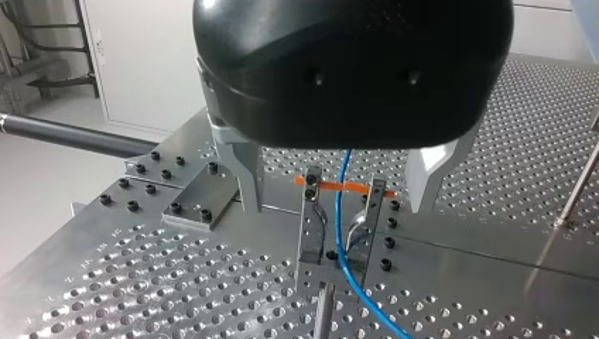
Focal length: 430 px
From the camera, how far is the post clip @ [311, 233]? ~18.9 centimetres
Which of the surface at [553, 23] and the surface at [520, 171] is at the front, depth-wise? the surface at [520, 171]
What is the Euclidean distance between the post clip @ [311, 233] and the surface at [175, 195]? ~27.9 centimetres
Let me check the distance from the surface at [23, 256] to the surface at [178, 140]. ~108.3 centimetres
